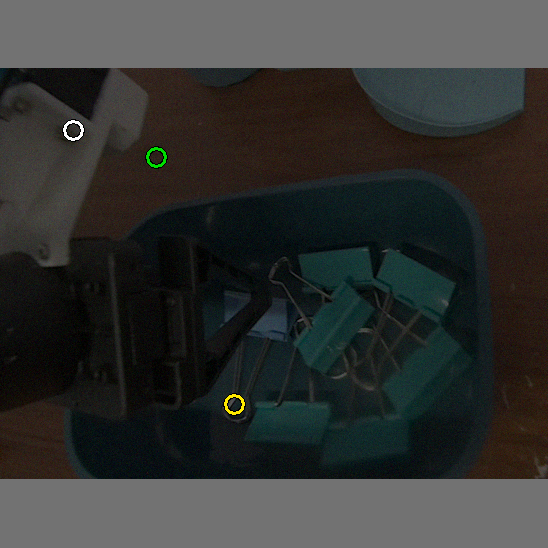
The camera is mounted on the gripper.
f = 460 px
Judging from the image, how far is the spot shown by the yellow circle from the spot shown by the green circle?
25.0 cm
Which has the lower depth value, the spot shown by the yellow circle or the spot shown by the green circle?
The spot shown by the yellow circle
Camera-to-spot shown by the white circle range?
21.1 cm
